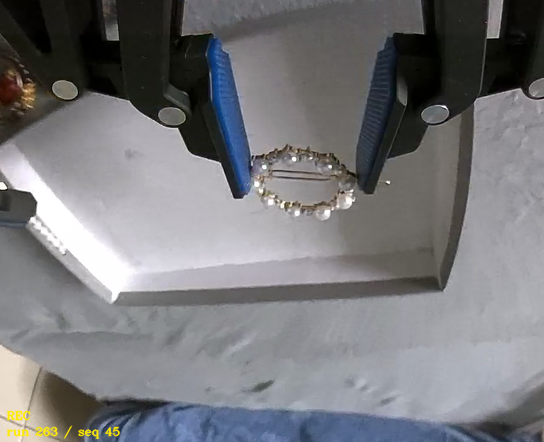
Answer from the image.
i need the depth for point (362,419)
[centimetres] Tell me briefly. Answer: The camera sees point (362,419) at a depth of 75.8 centimetres.
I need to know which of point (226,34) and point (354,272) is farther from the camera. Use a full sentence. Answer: From the camera's viewpoint, the farther of point (226,34) and point (354,272) is point (354,272).
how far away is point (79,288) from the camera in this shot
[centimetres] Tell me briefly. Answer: The photo places point (79,288) at a depth of 39.6 centimetres.
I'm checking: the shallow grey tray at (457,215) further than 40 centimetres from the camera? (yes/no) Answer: No
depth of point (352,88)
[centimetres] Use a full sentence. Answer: From the viewpoint of this photo, point (352,88) is 17.3 centimetres away.
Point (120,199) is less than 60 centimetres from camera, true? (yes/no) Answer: Yes
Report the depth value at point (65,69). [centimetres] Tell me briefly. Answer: Judging by eye, point (65,69) is 6.4 centimetres from the camera.
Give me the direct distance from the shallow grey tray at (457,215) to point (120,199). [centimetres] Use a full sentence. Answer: Measured in 3D, the distance from the shallow grey tray at (457,215) to point (120,199) is 23.0 centimetres.
